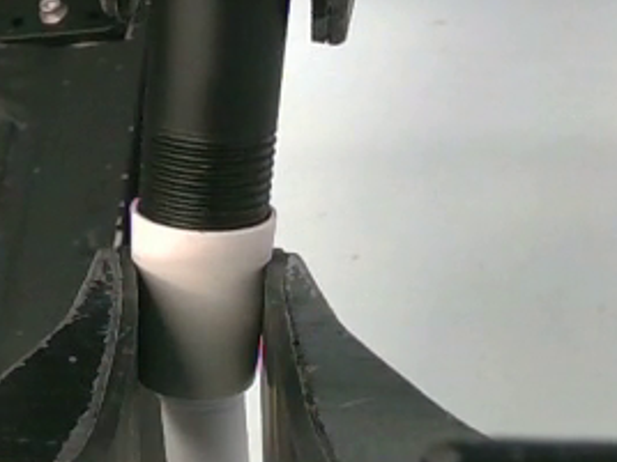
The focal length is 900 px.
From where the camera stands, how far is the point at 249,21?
121mm

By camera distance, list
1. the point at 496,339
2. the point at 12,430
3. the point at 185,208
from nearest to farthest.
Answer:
the point at 12,430 < the point at 185,208 < the point at 496,339

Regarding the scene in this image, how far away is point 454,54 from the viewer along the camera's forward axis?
397 mm

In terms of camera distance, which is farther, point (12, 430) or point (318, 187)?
point (318, 187)

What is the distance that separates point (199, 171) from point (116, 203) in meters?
0.266

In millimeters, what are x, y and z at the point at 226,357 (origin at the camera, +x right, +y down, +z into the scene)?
(-12, 19, 136)

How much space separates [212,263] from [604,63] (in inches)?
11.77

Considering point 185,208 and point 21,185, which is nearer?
point 185,208

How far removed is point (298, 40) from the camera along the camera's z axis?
1.354 ft

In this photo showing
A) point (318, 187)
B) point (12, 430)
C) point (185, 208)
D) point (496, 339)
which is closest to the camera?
point (12, 430)

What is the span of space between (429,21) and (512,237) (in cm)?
11.1

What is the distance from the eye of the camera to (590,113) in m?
0.376

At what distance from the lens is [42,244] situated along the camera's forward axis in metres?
0.379

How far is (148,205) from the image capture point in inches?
5.14

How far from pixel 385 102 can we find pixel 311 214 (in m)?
0.061

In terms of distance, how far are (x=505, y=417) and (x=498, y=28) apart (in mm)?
170

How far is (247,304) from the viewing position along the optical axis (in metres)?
0.135

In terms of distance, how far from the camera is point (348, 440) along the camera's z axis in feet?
0.249

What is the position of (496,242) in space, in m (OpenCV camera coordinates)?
(0.072, 0.004, 0.358)

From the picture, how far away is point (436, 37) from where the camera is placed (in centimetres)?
40.2

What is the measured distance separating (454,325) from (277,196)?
0.090 metres

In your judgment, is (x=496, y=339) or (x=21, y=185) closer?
(x=496, y=339)

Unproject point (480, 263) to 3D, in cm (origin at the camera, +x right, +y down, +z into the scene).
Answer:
(6.5, 1.2, 35.5)
